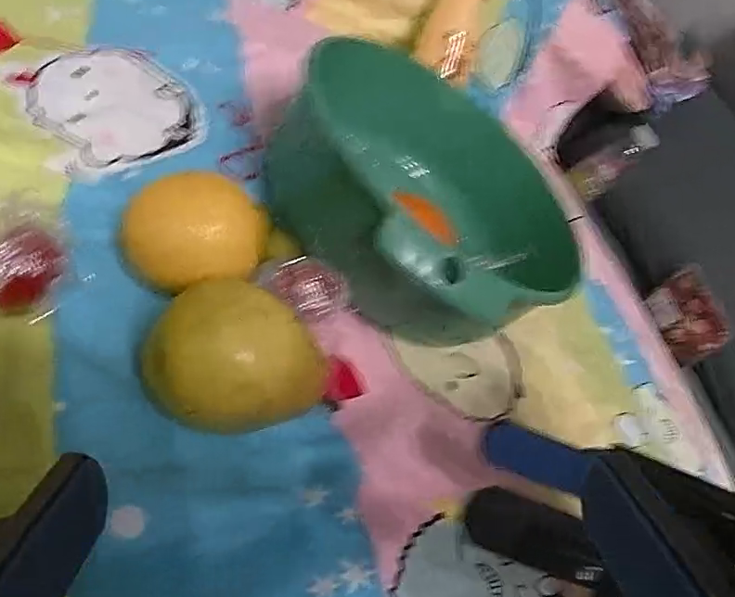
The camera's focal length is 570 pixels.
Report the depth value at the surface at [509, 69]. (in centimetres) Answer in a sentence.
The camera sees the surface at [509, 69] at a depth of 75.1 cm.
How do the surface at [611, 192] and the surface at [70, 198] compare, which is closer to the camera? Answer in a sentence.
Comparing how far the surface at [611, 192] and the surface at [70, 198] are from the camera, the nearer is the surface at [70, 198].
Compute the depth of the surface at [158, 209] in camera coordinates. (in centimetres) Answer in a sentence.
The surface at [158, 209] sits 20.6 cm from the camera.
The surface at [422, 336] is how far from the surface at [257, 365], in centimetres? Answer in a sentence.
The surface at [257, 365] and the surface at [422, 336] are 14.1 cm apart.
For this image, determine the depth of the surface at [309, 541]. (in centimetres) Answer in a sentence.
The surface at [309, 541] appears at a camera distance of 19.6 cm.
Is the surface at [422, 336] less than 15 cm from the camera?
no
